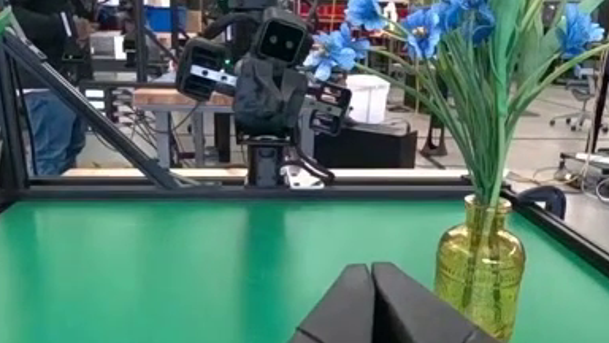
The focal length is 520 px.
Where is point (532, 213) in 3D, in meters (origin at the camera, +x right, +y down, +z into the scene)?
(0.318, 0.059, 0.710)

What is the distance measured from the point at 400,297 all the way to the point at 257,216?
612 millimetres

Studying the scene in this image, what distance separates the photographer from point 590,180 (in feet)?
12.33

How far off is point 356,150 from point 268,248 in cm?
216.8

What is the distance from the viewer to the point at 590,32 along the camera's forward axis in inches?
13.20

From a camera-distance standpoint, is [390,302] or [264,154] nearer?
[390,302]

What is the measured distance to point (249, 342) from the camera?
40.9cm

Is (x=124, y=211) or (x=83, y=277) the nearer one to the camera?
(x=83, y=277)

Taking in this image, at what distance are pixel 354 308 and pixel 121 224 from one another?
0.62 metres

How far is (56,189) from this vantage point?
0.74 m

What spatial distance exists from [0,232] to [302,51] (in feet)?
1.38

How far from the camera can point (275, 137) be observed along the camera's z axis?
0.74 meters

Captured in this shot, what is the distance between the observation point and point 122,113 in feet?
7.02

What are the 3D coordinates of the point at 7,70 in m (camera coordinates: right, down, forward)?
(-0.393, -0.132, 0.687)

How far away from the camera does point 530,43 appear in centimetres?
33.6

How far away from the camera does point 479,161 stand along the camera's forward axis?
0.36 metres

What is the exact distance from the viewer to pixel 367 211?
715 millimetres

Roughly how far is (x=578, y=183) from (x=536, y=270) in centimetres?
364.6

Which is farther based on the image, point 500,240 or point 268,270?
point 268,270

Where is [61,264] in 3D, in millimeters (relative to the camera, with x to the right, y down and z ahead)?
(-258, 99, 538)

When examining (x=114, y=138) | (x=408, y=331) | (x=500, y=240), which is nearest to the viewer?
(x=408, y=331)

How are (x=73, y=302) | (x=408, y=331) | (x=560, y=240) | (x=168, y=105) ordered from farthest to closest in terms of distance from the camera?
(x=168, y=105) > (x=560, y=240) > (x=73, y=302) > (x=408, y=331)

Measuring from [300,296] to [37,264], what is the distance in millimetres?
284
